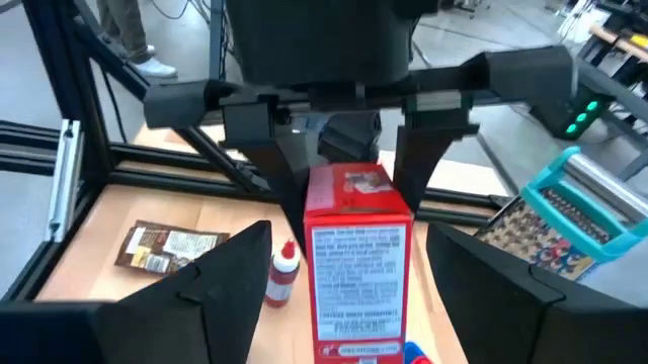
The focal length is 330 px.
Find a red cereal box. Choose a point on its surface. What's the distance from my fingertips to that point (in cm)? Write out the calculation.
Where the fingertips would meet: pixel (354, 237), depth ~ 10.9 cm
Red cereal box: pixel (358, 213), depth ~ 13.1 cm
Ahead = object depth - fingertip depth = 13.1 - 10.9 = 2.2 cm
Right of the fingertips ~ 0.4 cm
Down from the fingertips ~ -0.6 cm
Distance = sqrt(ahead**2 + right**2 + down**2) = sqrt(2.2**2 + 0.4**2 + (-0.6)**2) = 2.3 cm
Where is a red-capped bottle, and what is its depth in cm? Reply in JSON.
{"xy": [285, 268], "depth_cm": 35.6}
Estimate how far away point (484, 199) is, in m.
0.641
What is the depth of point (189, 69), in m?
2.253
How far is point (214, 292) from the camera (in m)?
0.063
